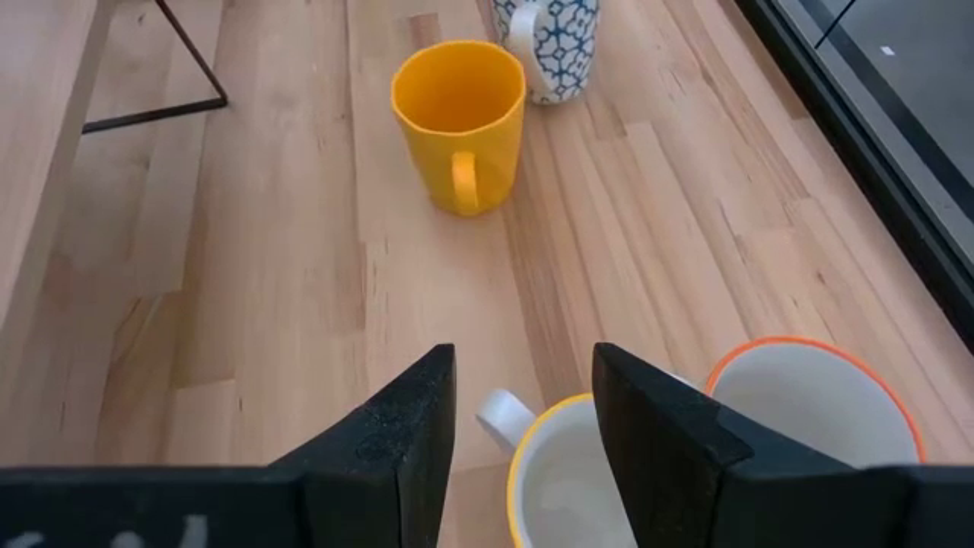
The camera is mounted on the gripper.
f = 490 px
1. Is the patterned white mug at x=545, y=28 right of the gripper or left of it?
right
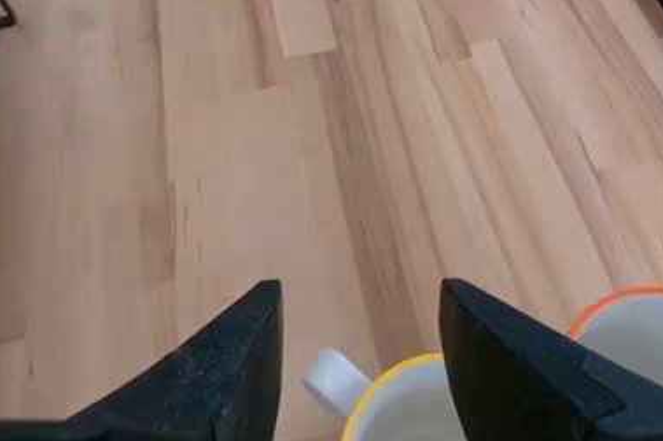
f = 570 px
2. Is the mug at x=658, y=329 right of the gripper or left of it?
right
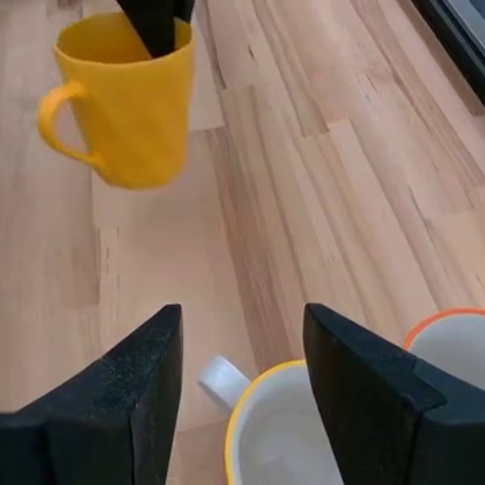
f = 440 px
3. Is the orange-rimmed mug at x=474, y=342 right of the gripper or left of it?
right
